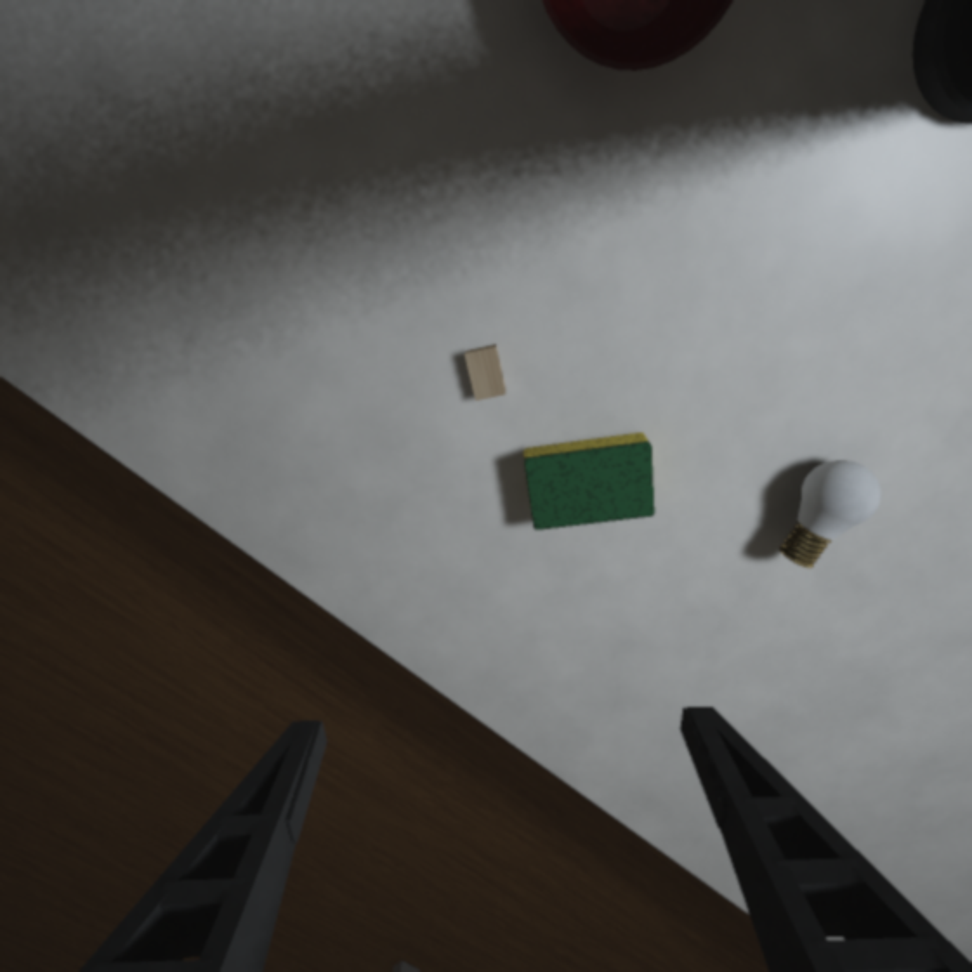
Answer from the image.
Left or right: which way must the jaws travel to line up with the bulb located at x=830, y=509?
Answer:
Right.
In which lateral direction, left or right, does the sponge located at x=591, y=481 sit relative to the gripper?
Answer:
Right.
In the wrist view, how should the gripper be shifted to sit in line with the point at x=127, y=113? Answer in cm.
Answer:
Left by 20.9 centimeters, then up by 13.9 centimeters.
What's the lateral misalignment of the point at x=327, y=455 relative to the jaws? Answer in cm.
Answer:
Left by 11.7 centimeters.
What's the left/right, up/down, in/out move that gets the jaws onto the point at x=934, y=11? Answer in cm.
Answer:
Right by 22.7 centimeters, then up by 18.0 centimeters, then forward by 28.9 centimeters.
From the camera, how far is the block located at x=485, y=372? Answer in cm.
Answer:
Approx. 38.1 centimeters.
